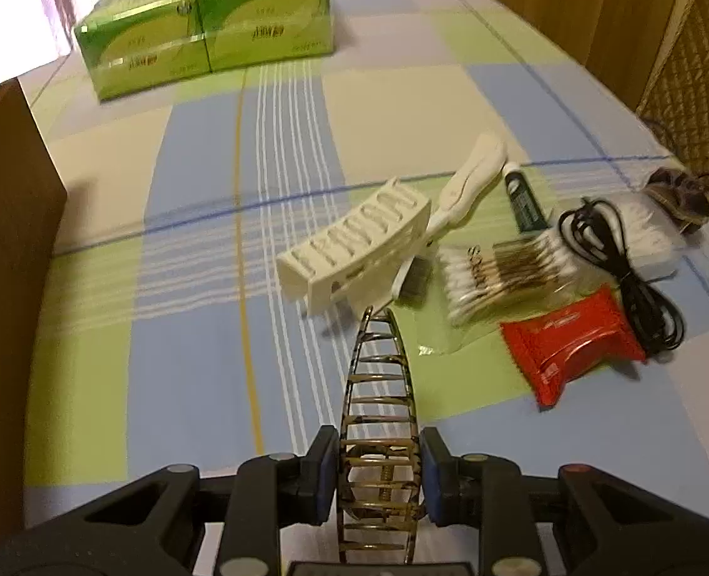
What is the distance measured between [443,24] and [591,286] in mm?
432

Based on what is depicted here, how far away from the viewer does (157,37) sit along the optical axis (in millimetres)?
390

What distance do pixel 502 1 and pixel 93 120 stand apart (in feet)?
2.13

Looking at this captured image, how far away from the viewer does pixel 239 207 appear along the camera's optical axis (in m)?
0.31

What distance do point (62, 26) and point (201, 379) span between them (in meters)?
1.49

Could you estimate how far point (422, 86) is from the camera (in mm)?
409

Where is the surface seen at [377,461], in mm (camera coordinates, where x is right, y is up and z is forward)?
(6, -50, 128)

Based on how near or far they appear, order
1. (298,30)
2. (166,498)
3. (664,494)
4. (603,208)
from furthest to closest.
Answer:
(298,30) > (603,208) > (664,494) > (166,498)

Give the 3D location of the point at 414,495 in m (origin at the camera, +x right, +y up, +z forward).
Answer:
(0.017, -0.060, 0.125)

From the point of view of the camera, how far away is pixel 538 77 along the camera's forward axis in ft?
1.41

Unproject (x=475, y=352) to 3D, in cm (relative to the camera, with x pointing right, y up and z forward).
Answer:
(6.3, -3.4, 23.6)

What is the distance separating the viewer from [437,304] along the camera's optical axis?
255mm

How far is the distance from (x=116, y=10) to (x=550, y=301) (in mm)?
477

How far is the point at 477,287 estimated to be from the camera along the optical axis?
24.0 cm

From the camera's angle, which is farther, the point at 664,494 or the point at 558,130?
the point at 558,130

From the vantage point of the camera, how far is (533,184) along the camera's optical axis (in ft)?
1.05

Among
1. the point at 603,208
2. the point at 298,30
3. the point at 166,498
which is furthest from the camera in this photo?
the point at 298,30

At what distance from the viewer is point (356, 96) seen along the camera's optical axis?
397 mm

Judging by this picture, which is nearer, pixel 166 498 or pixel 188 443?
pixel 166 498

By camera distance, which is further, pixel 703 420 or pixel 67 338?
pixel 67 338

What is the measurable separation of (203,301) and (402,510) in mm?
182

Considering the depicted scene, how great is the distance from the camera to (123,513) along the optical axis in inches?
2.94

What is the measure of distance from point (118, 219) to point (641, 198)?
0.37 m
